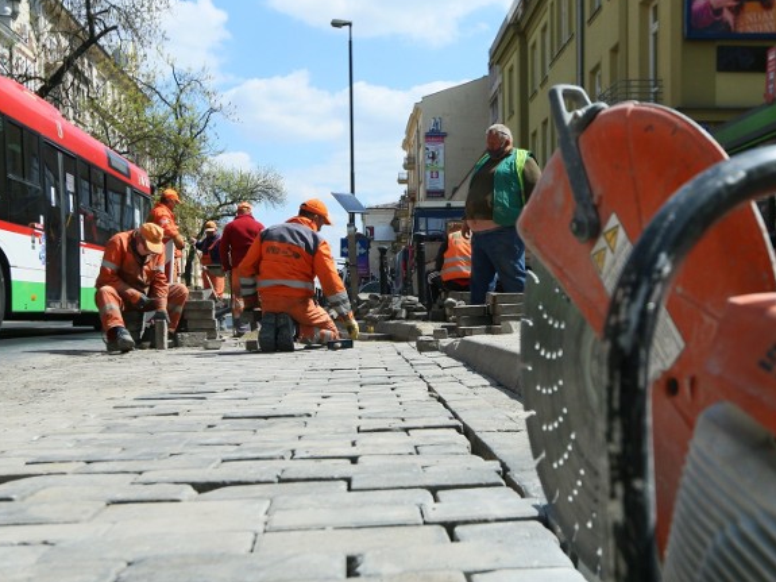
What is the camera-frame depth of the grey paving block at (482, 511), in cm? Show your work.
Edges: (422, 515), (542, 507)
Actual size across the view ≈ 36.0 cm
Size in the image = √((542 - 422)² + (515 - 507)²) = 120 px
Focal length ≈ 1000 px
Depth = focal length × actual size / size in the image = 1000 × 36.0 / 120 = 300.0 cm
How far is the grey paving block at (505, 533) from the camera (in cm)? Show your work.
Edges: (453, 531), (551, 531)
Actual size across the view ≈ 27.2 cm
Size in the image = 551 - 453 = 98 px
Depth = focal length × actual size / size in the image = 1000 × 27.2 / 98 = 277.6 cm
